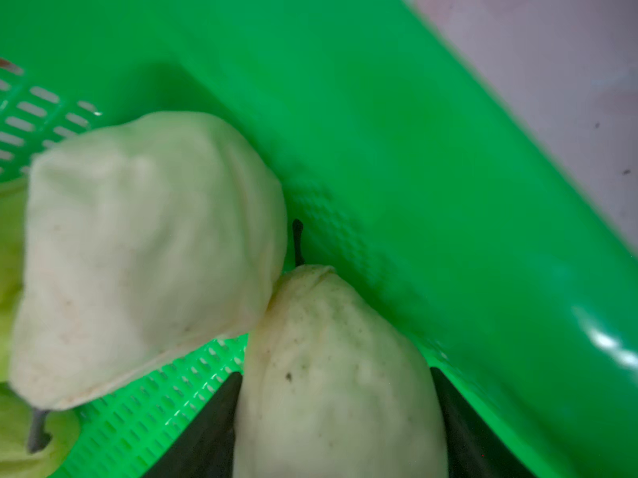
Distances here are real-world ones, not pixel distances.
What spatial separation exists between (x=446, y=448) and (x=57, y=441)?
0.548ft

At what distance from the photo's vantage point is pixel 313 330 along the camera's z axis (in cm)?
7.7

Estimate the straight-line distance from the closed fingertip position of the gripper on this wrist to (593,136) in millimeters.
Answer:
144

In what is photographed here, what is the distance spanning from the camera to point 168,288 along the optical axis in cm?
6.5

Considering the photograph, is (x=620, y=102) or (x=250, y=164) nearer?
(x=250, y=164)

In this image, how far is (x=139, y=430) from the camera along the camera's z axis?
141 millimetres

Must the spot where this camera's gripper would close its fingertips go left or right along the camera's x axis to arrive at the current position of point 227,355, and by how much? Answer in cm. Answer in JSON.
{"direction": "left", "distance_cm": 4.9}

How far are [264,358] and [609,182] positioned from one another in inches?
6.02

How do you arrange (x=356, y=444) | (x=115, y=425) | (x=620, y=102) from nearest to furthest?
(x=356, y=444), (x=620, y=102), (x=115, y=425)

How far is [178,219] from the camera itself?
6.3 centimetres

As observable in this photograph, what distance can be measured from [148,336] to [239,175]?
0.141 ft

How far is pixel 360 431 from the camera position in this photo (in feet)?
0.202

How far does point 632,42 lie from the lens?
4.06 inches

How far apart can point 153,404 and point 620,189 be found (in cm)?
23.3

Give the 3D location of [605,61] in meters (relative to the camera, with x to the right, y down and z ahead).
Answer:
(0.120, -0.069, 0.105)

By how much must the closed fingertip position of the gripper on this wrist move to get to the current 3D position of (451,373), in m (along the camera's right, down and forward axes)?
(0.056, 0.008, 0.025)

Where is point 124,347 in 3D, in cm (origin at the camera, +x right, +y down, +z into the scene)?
(-4.5, 2.4, 6.5)

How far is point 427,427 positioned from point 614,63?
0.502ft

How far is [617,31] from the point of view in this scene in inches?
4.08

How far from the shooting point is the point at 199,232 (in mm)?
65

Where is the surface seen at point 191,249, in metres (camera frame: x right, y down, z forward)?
(-0.030, 0.002, 0.065)

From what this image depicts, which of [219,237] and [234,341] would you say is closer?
[219,237]

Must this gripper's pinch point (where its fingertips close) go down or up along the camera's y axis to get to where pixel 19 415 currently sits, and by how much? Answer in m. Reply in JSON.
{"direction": "down", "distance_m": 0.021}

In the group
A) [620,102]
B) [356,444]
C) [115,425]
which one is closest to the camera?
[356,444]

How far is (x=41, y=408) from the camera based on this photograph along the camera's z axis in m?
0.073

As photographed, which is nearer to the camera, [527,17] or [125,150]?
[125,150]

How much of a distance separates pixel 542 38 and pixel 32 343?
7.80 inches
